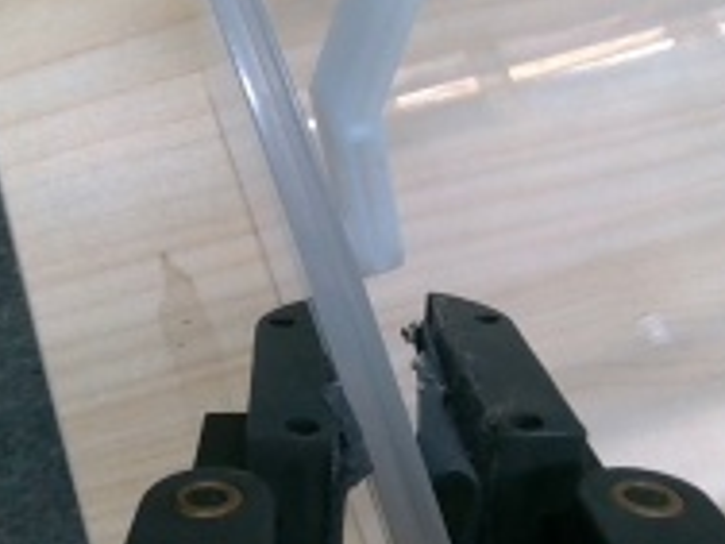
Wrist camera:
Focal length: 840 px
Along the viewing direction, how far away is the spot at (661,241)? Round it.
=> 0.19 m.
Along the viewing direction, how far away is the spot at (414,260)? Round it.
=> 0.18 m.
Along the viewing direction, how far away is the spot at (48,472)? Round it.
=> 0.73 m.
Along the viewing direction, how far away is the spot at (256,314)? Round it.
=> 0.18 m.
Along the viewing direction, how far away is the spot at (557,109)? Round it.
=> 0.19 m.
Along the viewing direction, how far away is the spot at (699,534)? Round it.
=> 0.07 m.
